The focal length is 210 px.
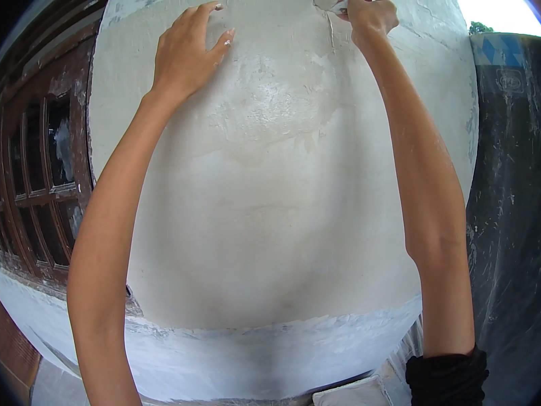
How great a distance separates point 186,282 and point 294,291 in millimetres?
214

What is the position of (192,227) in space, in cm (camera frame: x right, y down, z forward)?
(-12.5, 3.8, 31.3)

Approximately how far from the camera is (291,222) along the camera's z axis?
339 mm

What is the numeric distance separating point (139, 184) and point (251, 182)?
0.17 metres

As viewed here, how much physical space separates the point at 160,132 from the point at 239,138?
4.85 inches

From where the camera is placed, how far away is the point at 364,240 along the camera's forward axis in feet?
1.23

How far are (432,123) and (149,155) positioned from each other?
27.6cm

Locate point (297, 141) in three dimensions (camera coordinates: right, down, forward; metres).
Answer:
(0.039, -0.091, 0.296)

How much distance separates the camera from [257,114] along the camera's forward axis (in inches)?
10.79

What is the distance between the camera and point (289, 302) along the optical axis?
1.325 ft

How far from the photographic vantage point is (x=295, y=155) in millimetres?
303

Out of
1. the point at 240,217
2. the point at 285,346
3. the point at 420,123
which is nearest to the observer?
the point at 420,123

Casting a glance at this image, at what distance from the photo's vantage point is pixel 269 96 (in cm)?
26.7

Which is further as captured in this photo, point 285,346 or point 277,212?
point 285,346

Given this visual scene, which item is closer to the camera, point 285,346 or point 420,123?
point 420,123

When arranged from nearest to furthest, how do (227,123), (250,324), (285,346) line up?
(227,123)
(250,324)
(285,346)

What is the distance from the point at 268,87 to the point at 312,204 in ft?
0.64

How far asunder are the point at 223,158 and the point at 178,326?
15.74 inches

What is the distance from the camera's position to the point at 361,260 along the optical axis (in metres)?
0.39

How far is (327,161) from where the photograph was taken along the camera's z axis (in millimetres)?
313

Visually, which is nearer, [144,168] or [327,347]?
[144,168]

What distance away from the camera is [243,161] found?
29.5 cm

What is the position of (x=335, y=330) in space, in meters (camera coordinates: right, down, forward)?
(0.176, 0.350, 0.472)
